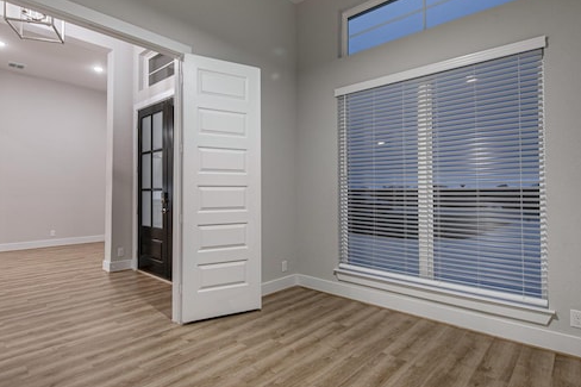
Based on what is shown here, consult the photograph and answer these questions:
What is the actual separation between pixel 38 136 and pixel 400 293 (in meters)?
7.21

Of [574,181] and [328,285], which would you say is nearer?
[574,181]

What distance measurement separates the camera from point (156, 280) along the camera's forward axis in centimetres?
424

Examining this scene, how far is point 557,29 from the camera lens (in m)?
2.62

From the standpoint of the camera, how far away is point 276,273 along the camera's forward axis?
3937 millimetres

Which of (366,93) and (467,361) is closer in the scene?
(467,361)

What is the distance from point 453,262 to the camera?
10.3 ft

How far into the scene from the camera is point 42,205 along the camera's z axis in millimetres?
6300

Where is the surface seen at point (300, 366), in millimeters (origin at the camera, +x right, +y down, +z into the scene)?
(57, 1154, 2263)

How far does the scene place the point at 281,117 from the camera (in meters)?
3.99

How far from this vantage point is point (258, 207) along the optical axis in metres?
3.32

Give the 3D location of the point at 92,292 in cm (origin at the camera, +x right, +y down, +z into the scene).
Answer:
(-230, 114, 362)

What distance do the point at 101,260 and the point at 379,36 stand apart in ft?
17.4

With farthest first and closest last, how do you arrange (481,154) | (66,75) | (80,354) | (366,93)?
(66,75) → (366,93) → (481,154) → (80,354)

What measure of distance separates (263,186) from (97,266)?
3170mm

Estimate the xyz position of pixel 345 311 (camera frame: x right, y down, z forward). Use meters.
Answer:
(0.53, 1.15, 3.34)

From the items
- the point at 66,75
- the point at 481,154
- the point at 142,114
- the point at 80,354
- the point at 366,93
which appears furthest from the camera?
the point at 66,75

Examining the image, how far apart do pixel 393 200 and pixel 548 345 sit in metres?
1.56

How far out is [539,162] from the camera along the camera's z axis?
8.89ft

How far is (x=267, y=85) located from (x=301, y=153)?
36.7 inches

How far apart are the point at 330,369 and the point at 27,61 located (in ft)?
22.5

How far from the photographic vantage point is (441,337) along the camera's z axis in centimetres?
283

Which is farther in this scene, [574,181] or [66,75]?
[66,75]
